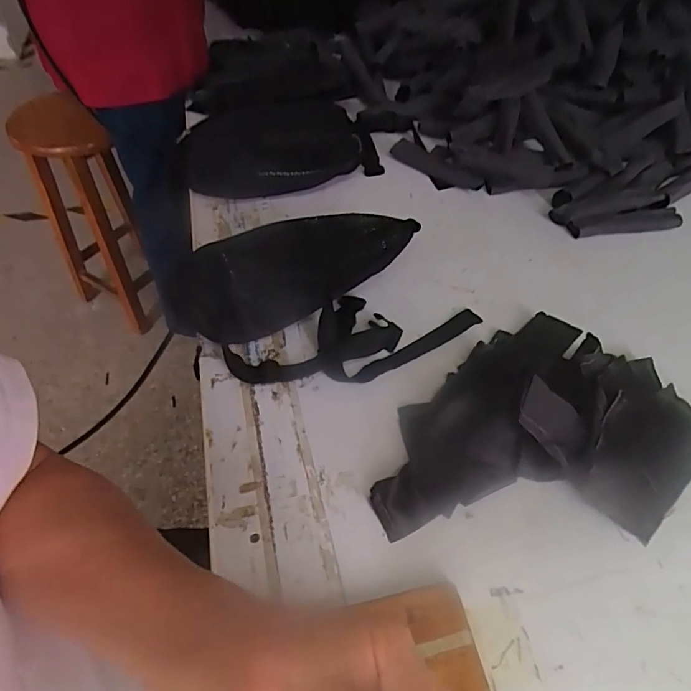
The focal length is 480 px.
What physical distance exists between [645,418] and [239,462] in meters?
0.39

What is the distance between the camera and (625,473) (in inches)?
16.78

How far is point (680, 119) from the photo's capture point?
0.74 metres

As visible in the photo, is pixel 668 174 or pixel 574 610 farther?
pixel 668 174

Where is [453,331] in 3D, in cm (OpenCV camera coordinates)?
(12.3, -1.6, 54.6)

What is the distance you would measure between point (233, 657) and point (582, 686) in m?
0.29

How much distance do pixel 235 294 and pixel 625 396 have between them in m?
0.40

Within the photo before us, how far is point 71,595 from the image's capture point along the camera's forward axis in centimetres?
24.0

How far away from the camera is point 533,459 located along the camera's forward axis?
1.409 feet

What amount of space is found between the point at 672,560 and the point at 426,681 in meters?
0.33

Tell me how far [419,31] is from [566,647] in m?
0.94

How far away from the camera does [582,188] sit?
688 mm

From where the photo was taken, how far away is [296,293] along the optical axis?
0.53 meters

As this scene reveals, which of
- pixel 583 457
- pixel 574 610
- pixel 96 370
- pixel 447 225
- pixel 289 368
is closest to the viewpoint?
pixel 574 610

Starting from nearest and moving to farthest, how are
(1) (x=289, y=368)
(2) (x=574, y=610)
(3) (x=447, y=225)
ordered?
(2) (x=574, y=610) < (1) (x=289, y=368) < (3) (x=447, y=225)

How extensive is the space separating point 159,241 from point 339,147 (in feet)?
2.32

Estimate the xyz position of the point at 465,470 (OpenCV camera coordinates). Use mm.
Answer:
(103, 108, 412)

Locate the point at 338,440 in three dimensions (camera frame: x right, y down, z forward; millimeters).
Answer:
(-6, 91, 460)

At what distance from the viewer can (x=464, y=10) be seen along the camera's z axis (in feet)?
2.84

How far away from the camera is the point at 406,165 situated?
2.513 ft

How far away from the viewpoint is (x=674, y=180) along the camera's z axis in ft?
2.30

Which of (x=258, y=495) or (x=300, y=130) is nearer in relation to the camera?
(x=258, y=495)

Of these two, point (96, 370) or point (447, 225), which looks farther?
point (96, 370)
